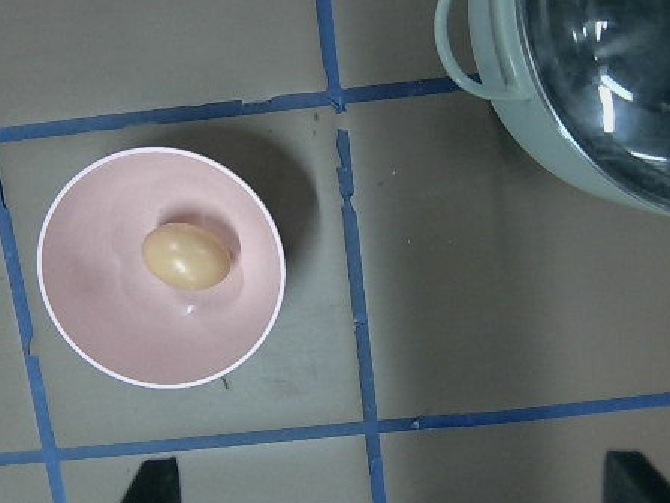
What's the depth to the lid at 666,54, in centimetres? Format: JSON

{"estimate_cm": 32.3}

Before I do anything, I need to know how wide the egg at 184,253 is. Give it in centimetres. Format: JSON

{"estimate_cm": 5.7}

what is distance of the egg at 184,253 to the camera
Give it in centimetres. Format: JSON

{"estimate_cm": 45.0}

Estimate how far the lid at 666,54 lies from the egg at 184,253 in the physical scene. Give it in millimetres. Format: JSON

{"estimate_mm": 300}

